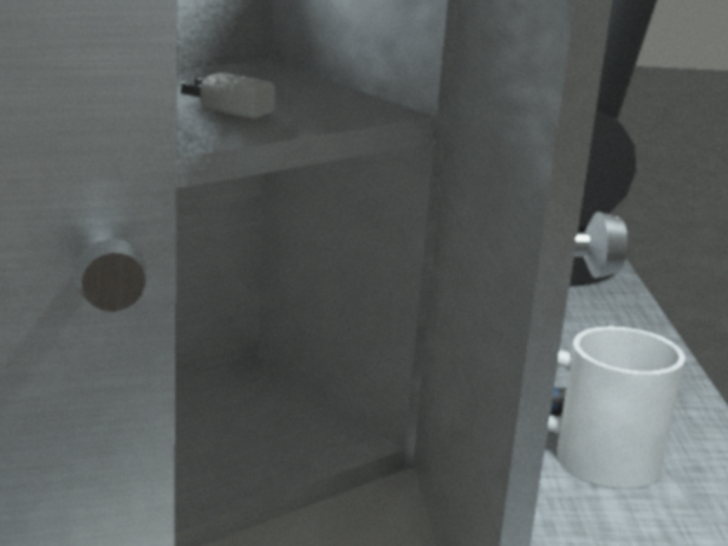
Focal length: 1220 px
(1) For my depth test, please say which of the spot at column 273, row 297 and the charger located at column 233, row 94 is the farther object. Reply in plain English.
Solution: Comparing how far the spot at column 273, row 297 and the charger located at column 233, row 94 are from the camera, the farther is the spot at column 273, row 297.
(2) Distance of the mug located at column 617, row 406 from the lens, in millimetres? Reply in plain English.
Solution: Looking through the camera, the mug located at column 617, row 406 is about 746 mm away.
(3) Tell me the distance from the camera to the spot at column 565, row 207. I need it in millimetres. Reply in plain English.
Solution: From the viewpoint of this photo, the spot at column 565, row 207 is 488 mm away.
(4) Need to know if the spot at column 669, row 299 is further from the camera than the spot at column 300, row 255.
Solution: yes
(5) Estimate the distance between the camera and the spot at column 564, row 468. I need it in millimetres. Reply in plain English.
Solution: The spot at column 564, row 468 is at a depth of 785 mm.
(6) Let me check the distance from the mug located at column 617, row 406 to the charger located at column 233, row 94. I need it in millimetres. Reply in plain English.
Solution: The mug located at column 617, row 406 and the charger located at column 233, row 94 are 300 mm apart.
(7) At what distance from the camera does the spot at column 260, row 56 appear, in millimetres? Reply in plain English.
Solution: The range from the camera to the spot at column 260, row 56 is 787 mm.
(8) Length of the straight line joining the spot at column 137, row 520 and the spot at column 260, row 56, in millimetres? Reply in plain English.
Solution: The straight-line distance between the spot at column 137, row 520 and the spot at column 260, row 56 is 359 mm.
